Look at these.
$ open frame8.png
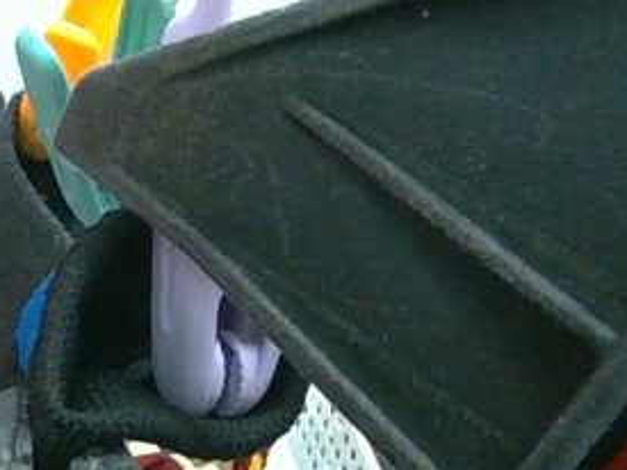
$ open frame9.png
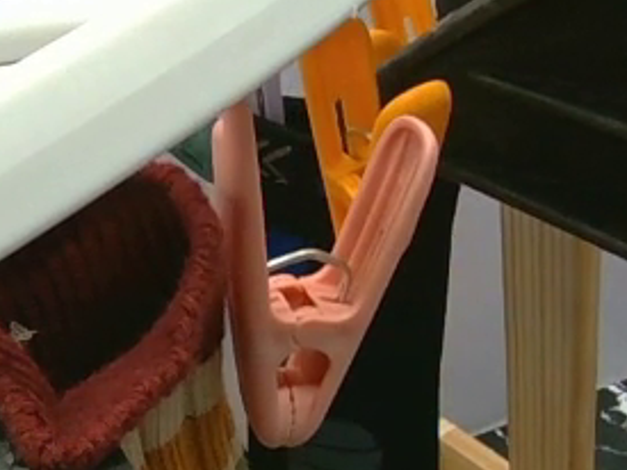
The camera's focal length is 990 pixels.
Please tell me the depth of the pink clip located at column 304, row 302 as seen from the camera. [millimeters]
173 millimeters
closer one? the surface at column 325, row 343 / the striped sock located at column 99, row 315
the striped sock located at column 99, row 315
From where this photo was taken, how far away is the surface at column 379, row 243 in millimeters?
174 millimeters
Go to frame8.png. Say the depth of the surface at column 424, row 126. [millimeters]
114 millimeters
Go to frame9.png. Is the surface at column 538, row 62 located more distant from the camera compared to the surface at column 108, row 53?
yes
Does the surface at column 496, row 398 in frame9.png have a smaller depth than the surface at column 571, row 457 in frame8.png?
no
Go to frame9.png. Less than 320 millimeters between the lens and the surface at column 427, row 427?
no
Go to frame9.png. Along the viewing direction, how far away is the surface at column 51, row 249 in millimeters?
140 millimeters
